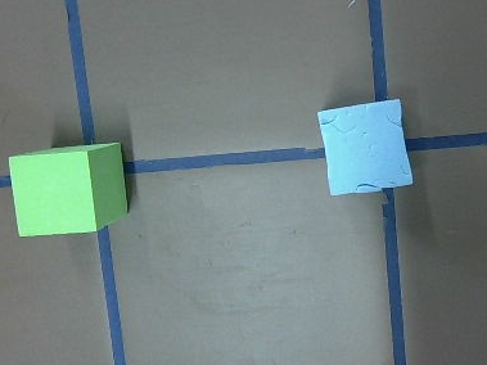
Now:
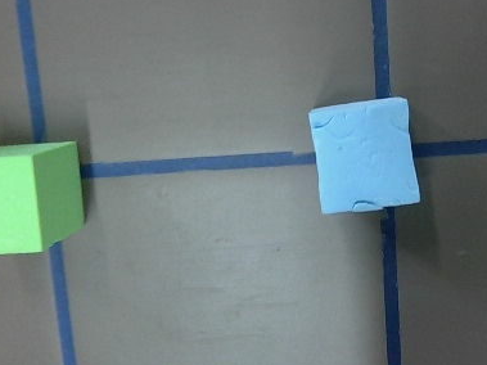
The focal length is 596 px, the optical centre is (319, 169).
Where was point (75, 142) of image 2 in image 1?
[119, 142]
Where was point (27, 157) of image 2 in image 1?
[83, 153]
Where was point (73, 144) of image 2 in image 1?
[118, 144]
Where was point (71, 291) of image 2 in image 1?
[117, 271]
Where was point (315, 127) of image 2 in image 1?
[323, 124]
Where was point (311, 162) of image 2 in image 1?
[321, 156]
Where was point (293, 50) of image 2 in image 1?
[304, 60]
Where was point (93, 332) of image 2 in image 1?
[136, 307]
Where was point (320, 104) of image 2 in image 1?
[328, 107]
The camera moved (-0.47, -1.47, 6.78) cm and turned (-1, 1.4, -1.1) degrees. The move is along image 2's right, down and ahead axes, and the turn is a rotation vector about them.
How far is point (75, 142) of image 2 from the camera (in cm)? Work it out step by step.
In image 1: (119, 142)
Lens distortion: small
Corrected for the turn = (119, 142) rotated by (1, -1.4, 1.1) degrees = (103, 127)
Shift in x = 103 - 75 = 28 px
Pixels from centre = 103 - 319 = -216 px
Depth = (focal length · move right - pixels from centre · move ahead) / shift = (596 · (-0.47) - (-216) · 6.78) / 28 = (-280.12 - (-1464.48)) / 28 = 1184.36 / 28 = 42.3 cm
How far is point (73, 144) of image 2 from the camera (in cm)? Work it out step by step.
In image 1: (118, 144)
Lens distortion: small
Corrected for the turn = (118, 144) rotated by (1, -1.4, 1.1) degrees = (102, 129)
Shift in x = 102 - 73 = 29 px
Pixels from centre = 102 - 319 = -217 px
Depth = (focal length · move right - pixels from centre · move ahead) / shift = (596 · (-0.47) - (-217) · 6.78) / 29 = (-280.12 - (-1471.26)) / 29 = 1191.14 / 29 = 41.1 cm
